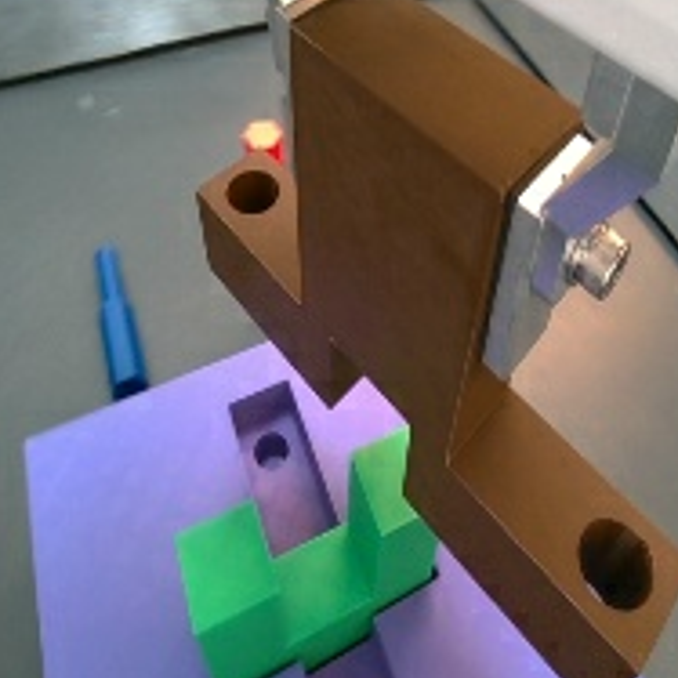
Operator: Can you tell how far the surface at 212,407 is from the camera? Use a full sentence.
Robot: The surface at 212,407 appears at a camera distance of 30.4 cm.
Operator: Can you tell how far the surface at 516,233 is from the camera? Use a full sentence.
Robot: The surface at 516,233 appears at a camera distance of 11.1 cm.
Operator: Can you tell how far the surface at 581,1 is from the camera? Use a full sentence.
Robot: The surface at 581,1 appears at a camera distance of 6.7 cm.
